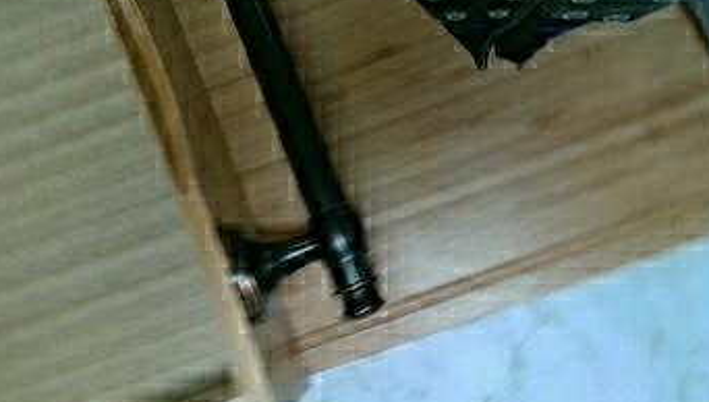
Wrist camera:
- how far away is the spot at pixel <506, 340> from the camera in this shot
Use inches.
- 15.3 inches
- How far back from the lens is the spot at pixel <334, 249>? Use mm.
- 321 millimeters
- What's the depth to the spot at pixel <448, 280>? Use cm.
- 38.1 centimeters
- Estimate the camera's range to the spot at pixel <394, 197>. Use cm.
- 38.5 centimeters
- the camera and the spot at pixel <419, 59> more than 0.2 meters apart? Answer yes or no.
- yes
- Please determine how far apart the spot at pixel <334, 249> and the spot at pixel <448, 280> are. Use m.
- 0.092 meters
